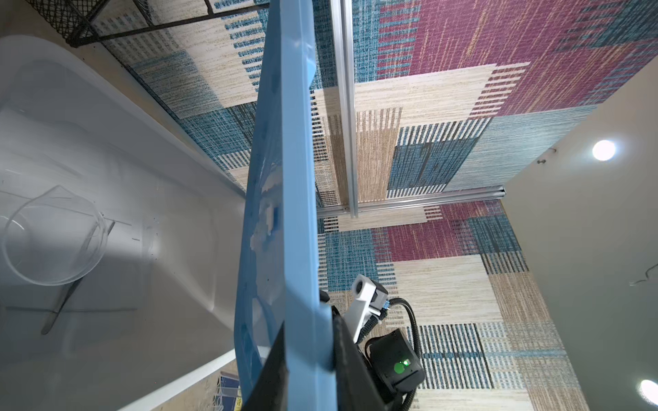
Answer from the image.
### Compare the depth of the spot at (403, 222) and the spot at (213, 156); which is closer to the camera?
The spot at (213, 156)

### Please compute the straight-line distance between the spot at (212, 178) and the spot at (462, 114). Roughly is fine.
~56 centimetres

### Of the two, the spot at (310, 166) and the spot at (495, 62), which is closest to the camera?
The spot at (310, 166)

